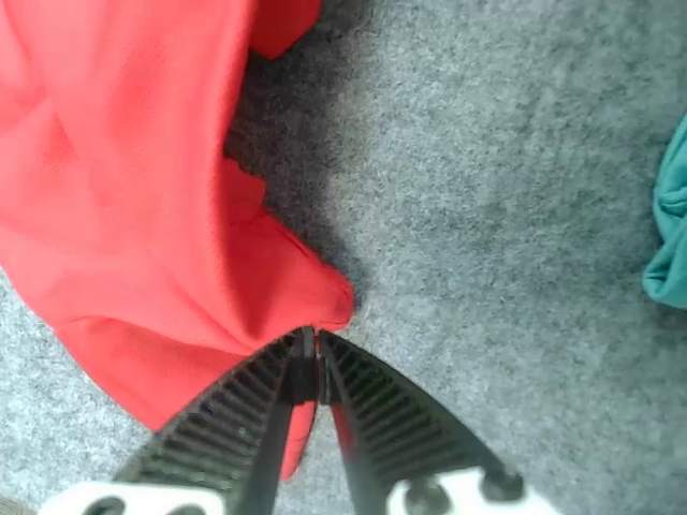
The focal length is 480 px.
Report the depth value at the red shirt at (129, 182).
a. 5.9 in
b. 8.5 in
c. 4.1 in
a. 5.9 in
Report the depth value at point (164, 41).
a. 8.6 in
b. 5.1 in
b. 5.1 in
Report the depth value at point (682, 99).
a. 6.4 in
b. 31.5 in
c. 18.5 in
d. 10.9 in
a. 6.4 in
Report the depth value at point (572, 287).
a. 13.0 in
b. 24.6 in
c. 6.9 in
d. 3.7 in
c. 6.9 in
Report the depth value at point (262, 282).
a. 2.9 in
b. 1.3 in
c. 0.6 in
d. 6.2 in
d. 6.2 in
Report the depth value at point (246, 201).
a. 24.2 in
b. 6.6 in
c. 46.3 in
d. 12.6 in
b. 6.6 in
